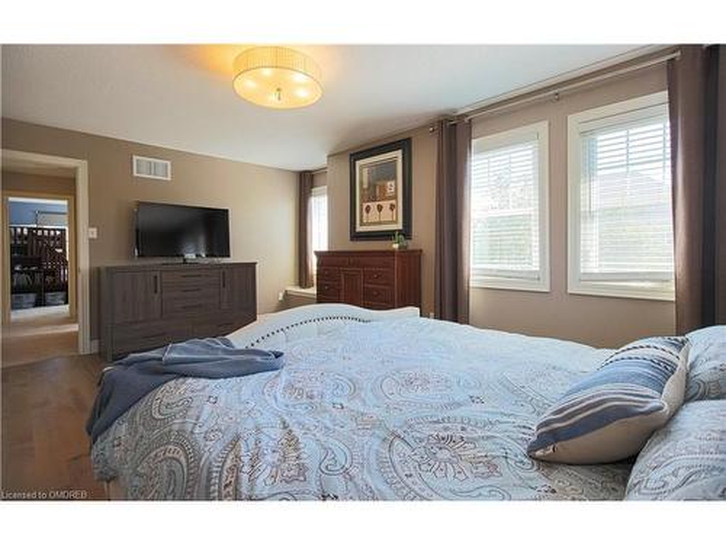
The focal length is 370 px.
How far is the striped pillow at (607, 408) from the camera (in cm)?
73.5
